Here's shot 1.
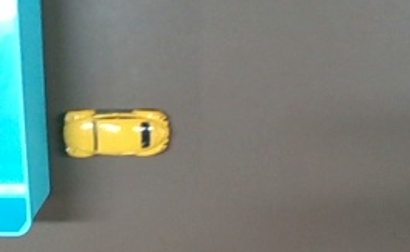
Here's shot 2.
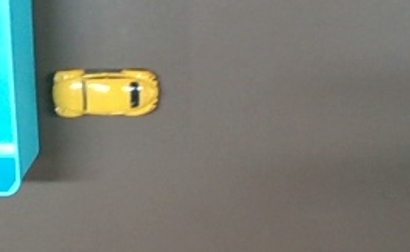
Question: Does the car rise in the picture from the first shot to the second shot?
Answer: Yes.

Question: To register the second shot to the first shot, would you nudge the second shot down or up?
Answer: Down.

